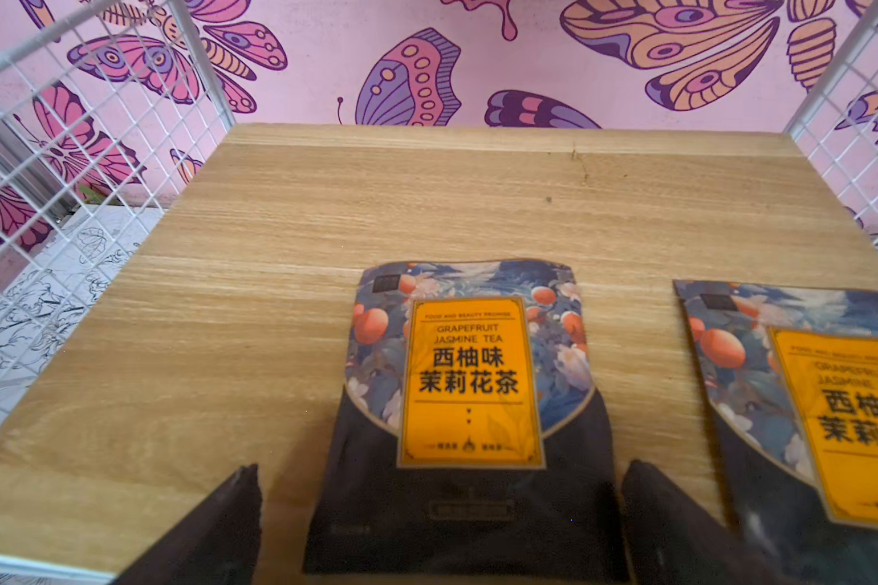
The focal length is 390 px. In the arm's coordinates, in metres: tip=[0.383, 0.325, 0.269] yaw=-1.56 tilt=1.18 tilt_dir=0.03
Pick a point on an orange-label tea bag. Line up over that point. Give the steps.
Orange-label tea bag: at (469, 378)
Going straight down, the gripper lands at: (443, 489)
Offset right in the picture ~ 0.007 m
Offset up in the picture ~ 0.027 m
Picture right, in the arm's axes = (cos(yaw), sin(yaw)) = (cos(-1.56), sin(-1.56)) = (0.011, -1.000)
Picture up, in the arm's axes = (-sin(yaw), cos(yaw)) = (1.000, 0.011)
Move = offset right * picture right + offset up * picture up = 0.007 * (0.011, -1.000) + 0.027 * (1.000, 0.011) = (0.027, -0.007) m
New position = tip + move = (0.383, 0.325) + (0.027, -0.007) = (0.410, 0.318) m
Length of the move = sqrt(0.027**2 + (-0.007)**2) = 0.028 m
Lined up before the move (within 0.02 m)? 0.028 >= 0.02, so no
